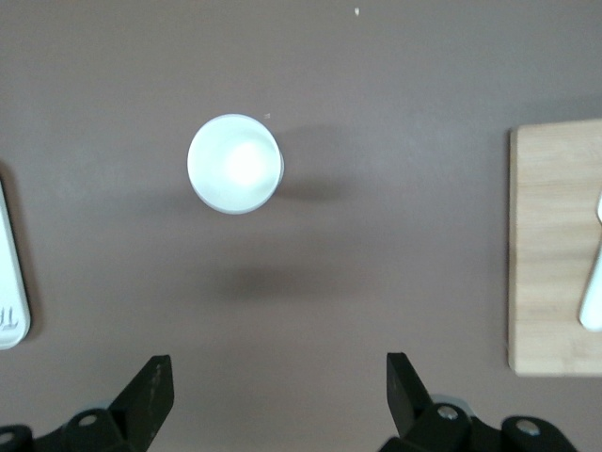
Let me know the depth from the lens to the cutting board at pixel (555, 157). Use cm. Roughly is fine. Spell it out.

Thirty-two centimetres.

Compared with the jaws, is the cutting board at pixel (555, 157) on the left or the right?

Right.

